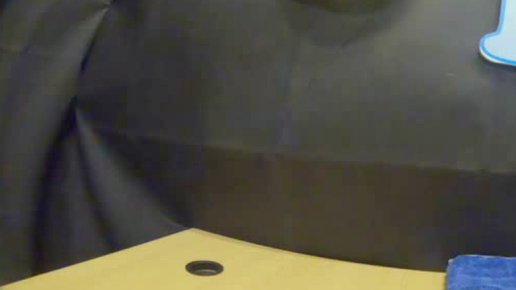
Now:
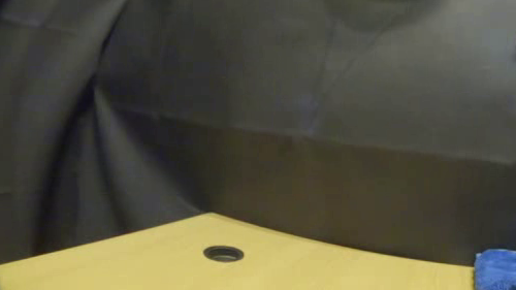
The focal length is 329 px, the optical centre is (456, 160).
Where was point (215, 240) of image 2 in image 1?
[196, 256]
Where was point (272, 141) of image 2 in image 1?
[245, 158]
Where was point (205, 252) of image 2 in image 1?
[188, 267]
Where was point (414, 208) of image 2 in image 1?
[384, 218]
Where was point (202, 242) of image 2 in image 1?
[185, 257]
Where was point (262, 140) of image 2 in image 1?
[236, 157]
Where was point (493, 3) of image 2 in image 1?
[455, 10]
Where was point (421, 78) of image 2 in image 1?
[383, 90]
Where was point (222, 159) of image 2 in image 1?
[199, 176]
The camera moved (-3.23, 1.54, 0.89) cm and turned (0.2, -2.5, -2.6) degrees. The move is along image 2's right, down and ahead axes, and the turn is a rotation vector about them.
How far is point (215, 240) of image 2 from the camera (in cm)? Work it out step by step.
In image 1: (196, 256)
Lens distortion: too large to triangulate
Depth by eye ~ 38.2 cm
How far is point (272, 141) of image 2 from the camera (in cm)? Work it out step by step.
In image 1: (245, 158)
Lens distortion: too large to triangulate
Depth by eye ~ 47.6 cm
